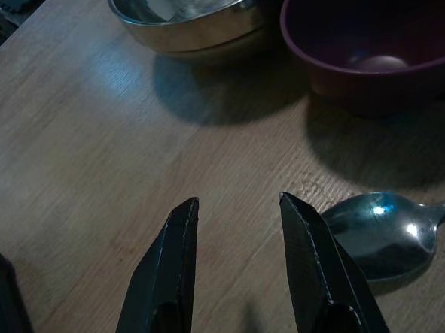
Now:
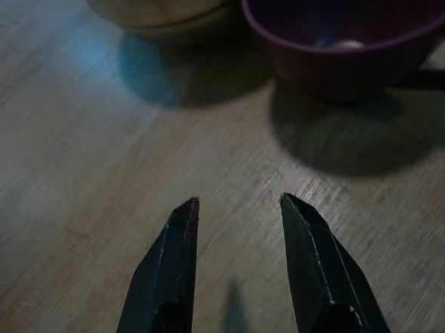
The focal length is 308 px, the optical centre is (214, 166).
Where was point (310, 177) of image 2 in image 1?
[350, 191]
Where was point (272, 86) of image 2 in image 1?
[307, 100]
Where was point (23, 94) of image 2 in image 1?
[64, 115]
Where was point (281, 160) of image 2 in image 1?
[320, 174]
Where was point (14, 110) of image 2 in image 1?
[56, 131]
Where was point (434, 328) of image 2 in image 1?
out of view
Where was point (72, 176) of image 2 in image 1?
[115, 193]
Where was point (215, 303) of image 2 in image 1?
[263, 315]
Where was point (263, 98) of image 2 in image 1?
[299, 112]
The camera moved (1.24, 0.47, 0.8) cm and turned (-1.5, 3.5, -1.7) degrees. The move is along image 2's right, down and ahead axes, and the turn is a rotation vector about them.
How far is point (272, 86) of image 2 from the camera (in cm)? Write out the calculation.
Same point in image 1: (307, 100)
Lens distortion: small
Without the rotation = (307, 100) rotated by (1.5, -3.5, 1.7) degrees = (289, 95)
Shift in x = 289 - 272 = 17 px
Pixels from centre = 289 - 214 = 75 px
Depth = (focal length * move right - pixels from centre * move ahead) / shift = (308 * 1.24 - 75 * 0.8) / 17 = (381.92 - 60) / 17 = 321.92 / 17 = 18.9 cm
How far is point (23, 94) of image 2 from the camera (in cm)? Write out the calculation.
Same point in image 1: (64, 115)
Lens distortion: small
Without the rotation = (64, 115) rotated by (1.5, -3.5, 1.7) degrees = (41, 100)
Shift in x = 41 - 23 = 18 px
Pixels from centre = 41 - 214 = -173 px
Depth = (focal length * move right - pixels from centre * move ahead) / shift = (308 * 1.24 - (-173) * 0.8) / 18 = (381.92 - (-138.4)) / 18 = 520.32 / 18 = 28.9 cm
